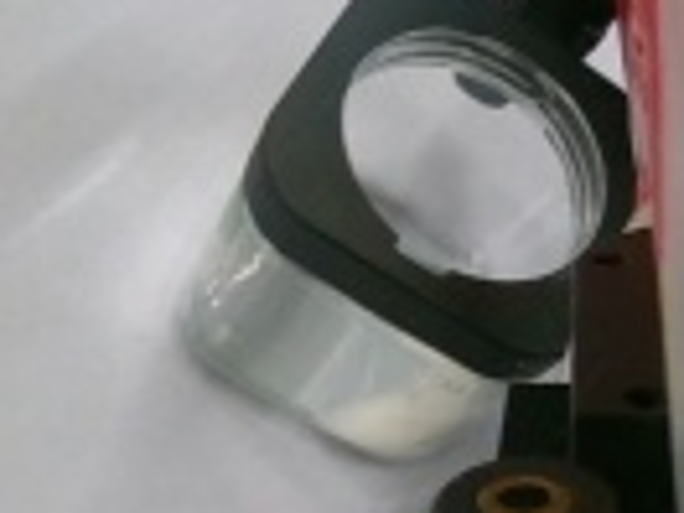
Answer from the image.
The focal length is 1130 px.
please estimate depth for the spot at pixel <474, 417>
Tell me briefly. It's roughly 28.4 cm from the lens.
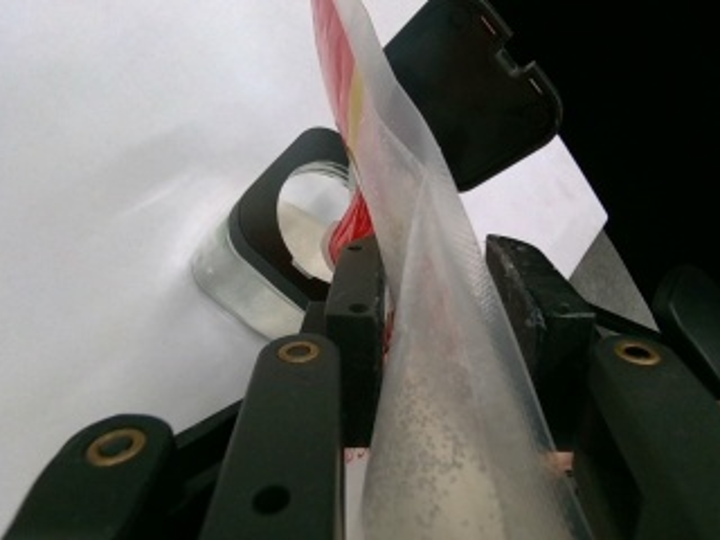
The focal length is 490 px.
please estimate depth for the spot at pixel <295, 100>
Tell me briefly. It's roughly 31.8 cm from the lens.
